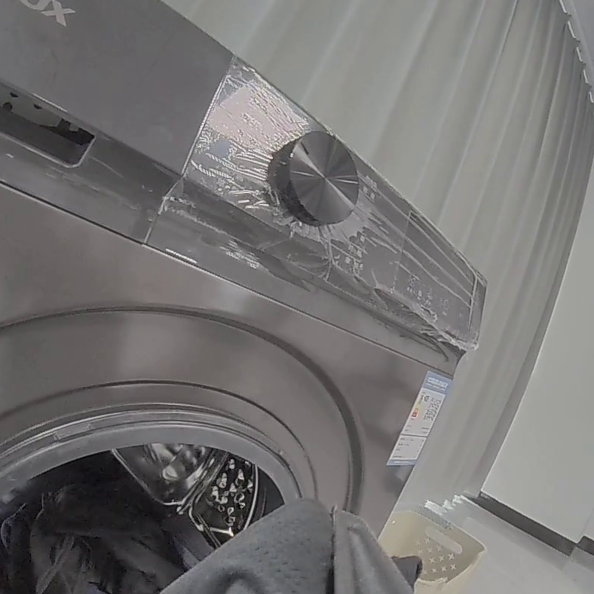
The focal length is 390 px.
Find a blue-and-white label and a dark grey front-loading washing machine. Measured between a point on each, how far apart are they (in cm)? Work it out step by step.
Blue-and-white label: at (434, 389), depth ~ 41.2 cm
Dark grey front-loading washing machine: at (68, 300), depth ~ 17.5 cm
Difference in the image plane ~ 27.0 cm
Depth difference = 41.2 - 17.5 = 23.7 cm
Total distance = sqrt(difference in the image plane**2 + depth difference**2) = sqrt(27.0**2 + 23.7**2) = 35.9 cm
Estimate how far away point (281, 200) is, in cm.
22.7
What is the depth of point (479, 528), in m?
1.90
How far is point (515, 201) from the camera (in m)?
1.57
